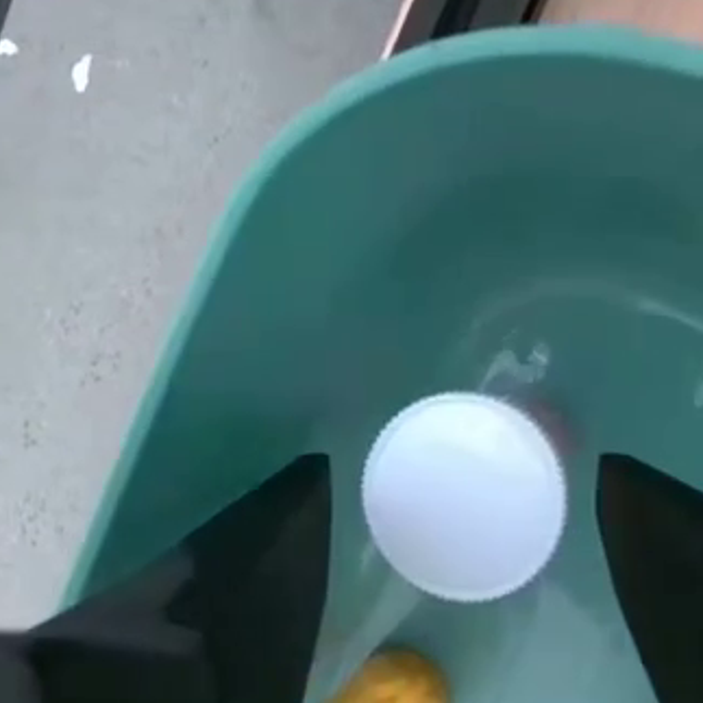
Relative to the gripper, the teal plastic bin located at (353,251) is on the left.
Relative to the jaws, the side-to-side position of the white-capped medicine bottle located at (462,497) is 0.3 centimetres to the left.
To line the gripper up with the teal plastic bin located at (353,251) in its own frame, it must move 3.8 centimetres up.
